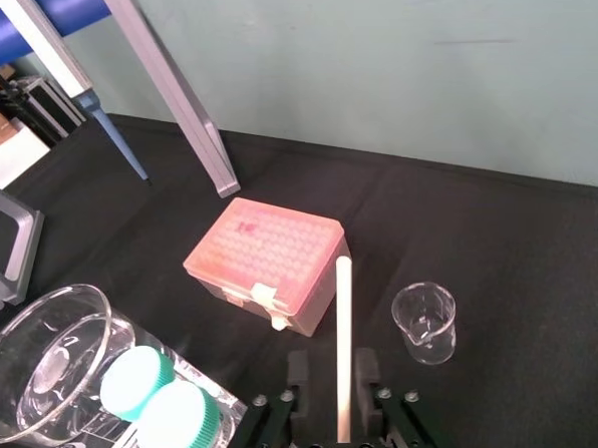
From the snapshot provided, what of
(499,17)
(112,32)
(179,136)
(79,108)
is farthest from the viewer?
(79,108)

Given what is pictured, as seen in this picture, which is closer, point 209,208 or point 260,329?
point 260,329

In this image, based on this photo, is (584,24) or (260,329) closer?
(260,329)

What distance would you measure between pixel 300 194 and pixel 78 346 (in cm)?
25.1

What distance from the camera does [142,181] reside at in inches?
21.86

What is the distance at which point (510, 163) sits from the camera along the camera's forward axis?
68.2cm

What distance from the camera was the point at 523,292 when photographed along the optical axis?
0.28m

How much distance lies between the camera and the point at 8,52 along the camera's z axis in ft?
1.17

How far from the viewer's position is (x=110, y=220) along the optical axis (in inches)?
20.39

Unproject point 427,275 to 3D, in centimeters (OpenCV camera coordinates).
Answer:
(10.5, 4.2, 31.9)

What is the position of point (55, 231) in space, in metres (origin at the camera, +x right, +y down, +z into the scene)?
(-0.333, 0.010, 0.545)

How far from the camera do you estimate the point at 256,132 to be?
1.03 meters

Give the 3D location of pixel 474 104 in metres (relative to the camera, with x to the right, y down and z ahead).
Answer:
(0.285, -0.195, 0.633)

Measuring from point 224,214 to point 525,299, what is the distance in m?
0.25

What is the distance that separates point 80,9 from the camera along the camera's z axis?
35.5 cm

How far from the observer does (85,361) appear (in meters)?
0.25

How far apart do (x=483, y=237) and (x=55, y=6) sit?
1.377 feet

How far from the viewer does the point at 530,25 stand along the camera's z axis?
1.640 ft

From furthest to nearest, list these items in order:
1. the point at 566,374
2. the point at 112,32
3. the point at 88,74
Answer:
the point at 88,74 > the point at 112,32 > the point at 566,374

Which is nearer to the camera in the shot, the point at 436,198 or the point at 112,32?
the point at 436,198

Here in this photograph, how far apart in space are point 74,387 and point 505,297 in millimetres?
293

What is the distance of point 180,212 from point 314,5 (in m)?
0.42

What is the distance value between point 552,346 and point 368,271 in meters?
0.14
